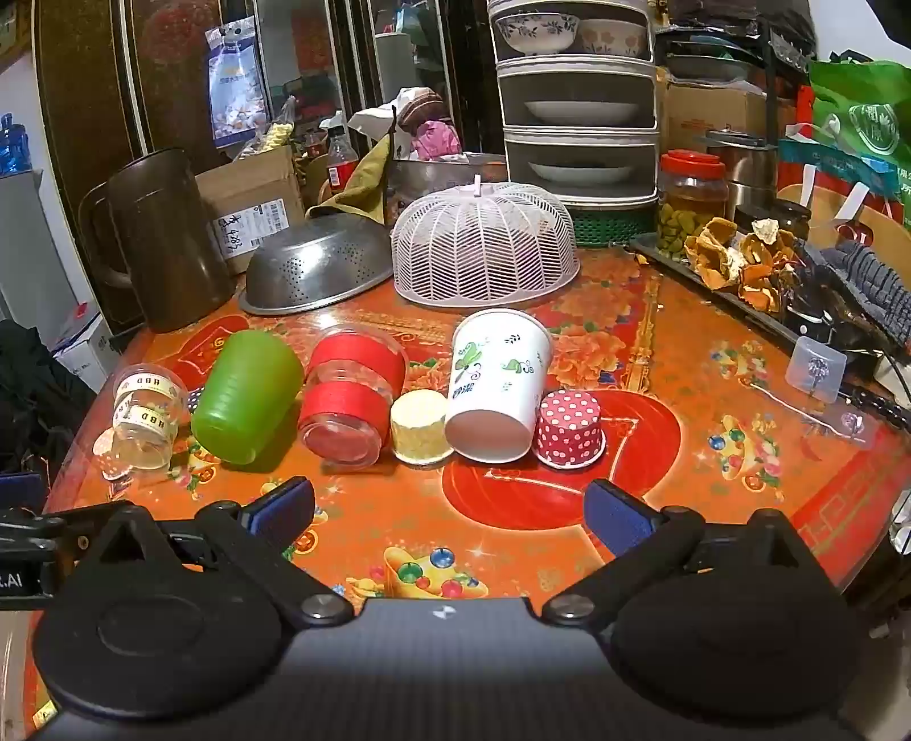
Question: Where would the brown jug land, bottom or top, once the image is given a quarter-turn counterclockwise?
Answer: bottom

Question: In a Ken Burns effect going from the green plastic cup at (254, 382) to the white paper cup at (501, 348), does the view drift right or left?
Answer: right

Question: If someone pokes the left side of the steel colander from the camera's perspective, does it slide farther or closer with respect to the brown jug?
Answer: farther

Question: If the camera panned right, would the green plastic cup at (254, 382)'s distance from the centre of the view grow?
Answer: yes

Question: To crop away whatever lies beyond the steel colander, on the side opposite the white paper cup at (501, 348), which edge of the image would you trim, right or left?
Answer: left

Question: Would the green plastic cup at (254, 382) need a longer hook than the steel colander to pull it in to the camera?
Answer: no

